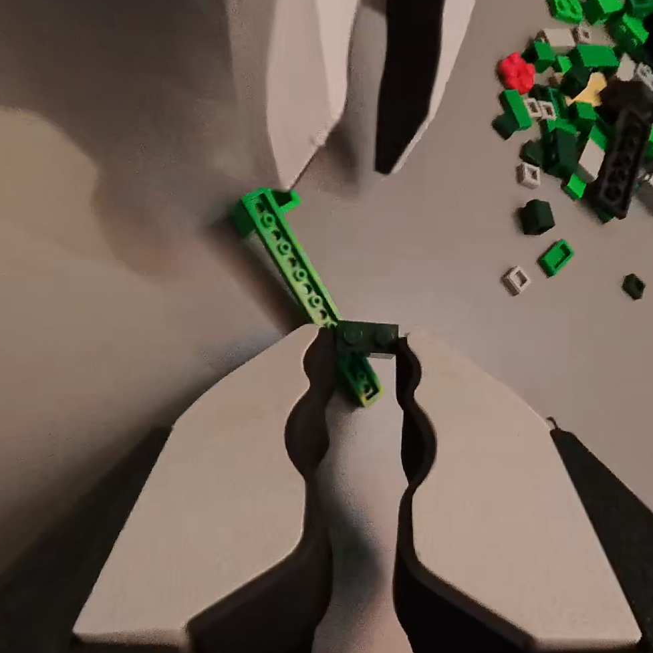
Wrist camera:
Weighing point (162, 525) against point (491, 69) for camera distance, the nearer is point (162, 525).
Ranking point (267, 641) and point (559, 278) by depth, the farther comes out as point (559, 278).
Point (10, 506) has a depth from the camera of 0.115 m.
Between point (473, 165) and point (369, 616), the object deeper in the scene is point (473, 165).
Point (10, 506) and point (559, 278) sit about 0.185 m from each other.
